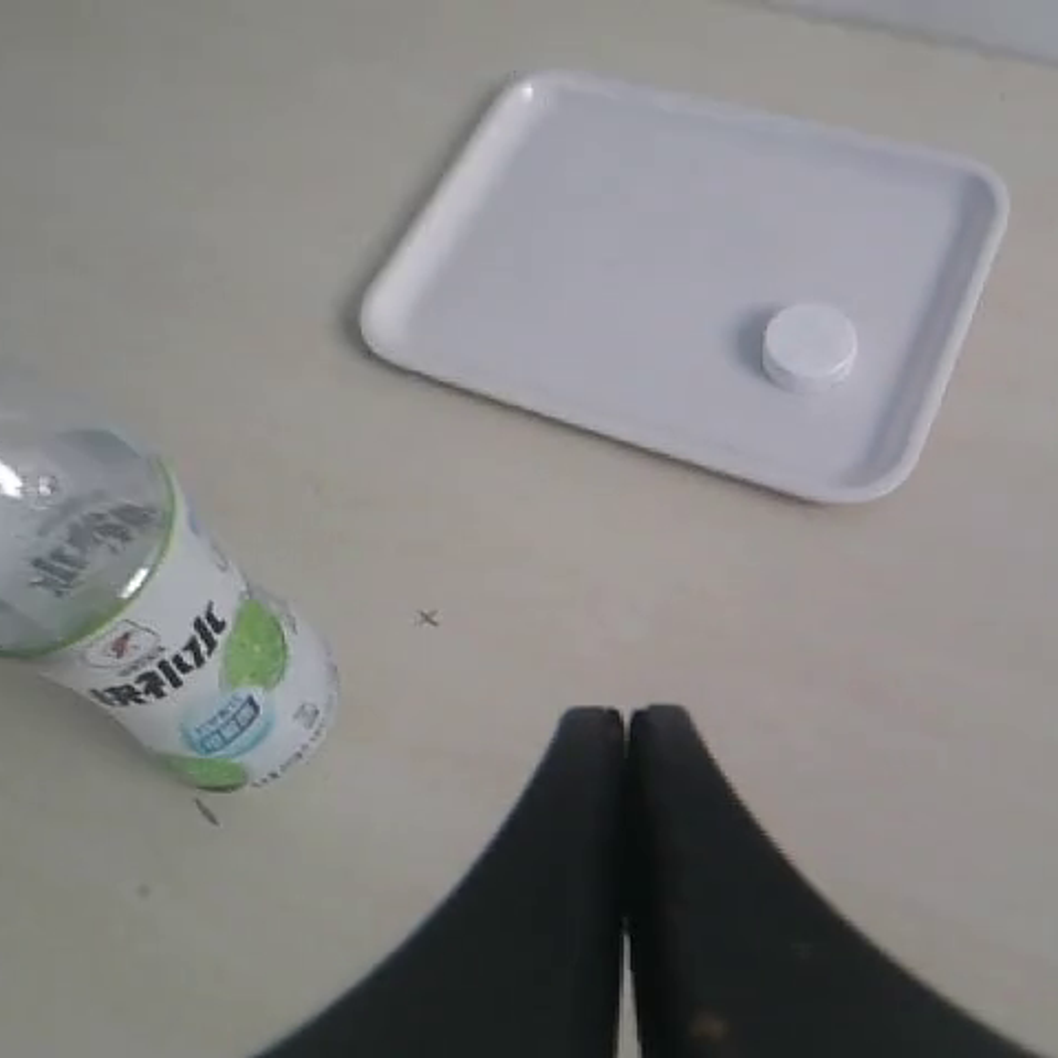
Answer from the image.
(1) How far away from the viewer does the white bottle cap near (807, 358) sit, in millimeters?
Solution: 463 mm
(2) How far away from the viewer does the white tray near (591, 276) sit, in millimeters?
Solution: 509 mm
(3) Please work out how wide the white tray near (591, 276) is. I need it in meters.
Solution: 0.257 m
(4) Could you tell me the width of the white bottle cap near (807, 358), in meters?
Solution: 0.038 m
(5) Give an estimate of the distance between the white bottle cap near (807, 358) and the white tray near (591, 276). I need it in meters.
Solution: 0.113 m
